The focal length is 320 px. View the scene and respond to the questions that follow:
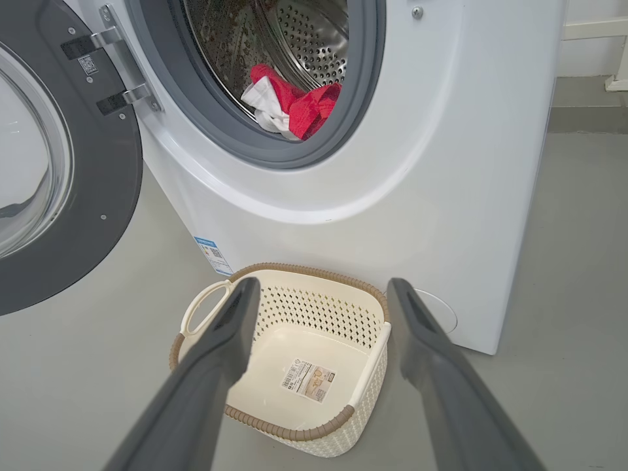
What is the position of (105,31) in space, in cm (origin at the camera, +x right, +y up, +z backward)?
(-26.9, 26.4, -42.3)

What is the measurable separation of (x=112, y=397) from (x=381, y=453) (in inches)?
19.88

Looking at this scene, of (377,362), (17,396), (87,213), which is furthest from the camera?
(17,396)

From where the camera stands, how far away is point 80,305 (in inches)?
33.56

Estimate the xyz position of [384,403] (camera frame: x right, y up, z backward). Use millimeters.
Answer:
(102, -245, -447)

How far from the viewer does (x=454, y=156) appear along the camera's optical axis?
0.958 ft

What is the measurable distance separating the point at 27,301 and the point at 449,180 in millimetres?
579

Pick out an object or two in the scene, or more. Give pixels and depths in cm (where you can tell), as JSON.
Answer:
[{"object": "basket", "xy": [287, 428]}, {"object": "machine", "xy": [451, 163], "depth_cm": 29.8}, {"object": "open door", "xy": [97, 169], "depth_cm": 45.4}, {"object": "white frame leg", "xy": [621, 81], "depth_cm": 87.6}]

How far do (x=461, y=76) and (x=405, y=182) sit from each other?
0.354ft

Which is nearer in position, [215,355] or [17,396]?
[215,355]

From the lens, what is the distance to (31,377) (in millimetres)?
670

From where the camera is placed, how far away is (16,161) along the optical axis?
40.4 centimetres

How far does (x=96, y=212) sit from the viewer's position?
1.544ft

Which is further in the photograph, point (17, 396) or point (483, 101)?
point (17, 396)

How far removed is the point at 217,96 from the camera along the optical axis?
50.2 centimetres

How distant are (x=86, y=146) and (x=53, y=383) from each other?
1.759 ft

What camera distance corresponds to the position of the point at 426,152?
0.302 m

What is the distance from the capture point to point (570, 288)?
20.37 inches
